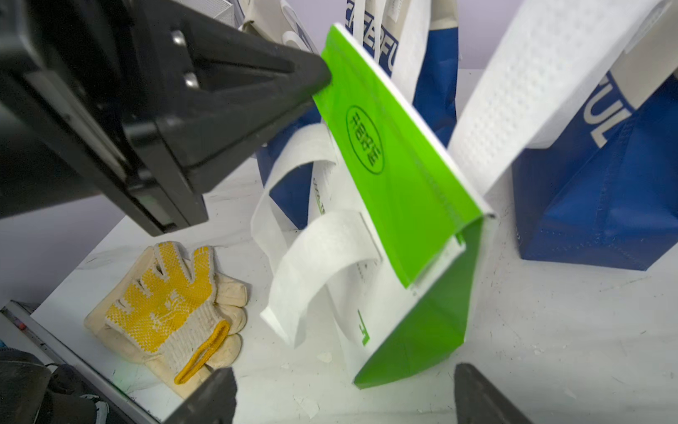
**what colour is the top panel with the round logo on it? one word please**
green

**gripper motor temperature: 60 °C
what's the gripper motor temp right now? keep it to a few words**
60 °C

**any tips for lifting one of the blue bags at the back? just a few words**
grab it by the strap handles

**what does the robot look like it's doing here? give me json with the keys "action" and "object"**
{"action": "gripping or moving", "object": "bag"}

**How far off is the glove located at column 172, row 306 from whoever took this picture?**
37cm

